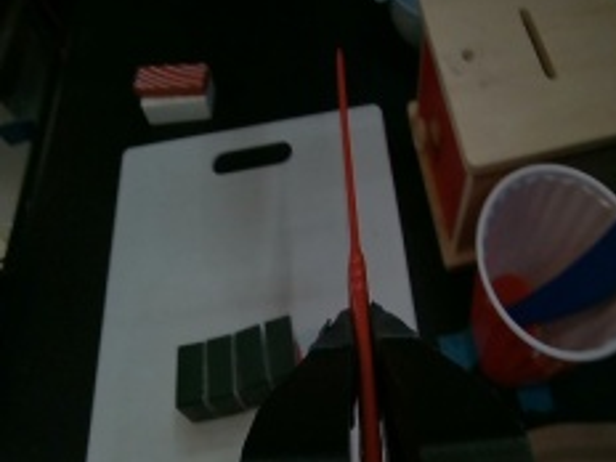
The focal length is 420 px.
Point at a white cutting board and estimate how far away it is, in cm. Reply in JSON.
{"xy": [189, 264], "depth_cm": 40.7}
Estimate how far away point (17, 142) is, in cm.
48.4
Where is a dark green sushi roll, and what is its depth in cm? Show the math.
Pixel: (245, 370)
Edges: (176, 389), (294, 355)
Size in the image = sqrt((294 - 176)^2 + (389 - 355)^2) = 123 px
Real size ≈ 9.3 cm
Distance = focal length * real size / size in the image = 420 * 9.3 / 123 = 31.8 cm
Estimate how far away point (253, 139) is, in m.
0.467
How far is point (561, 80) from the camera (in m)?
0.316
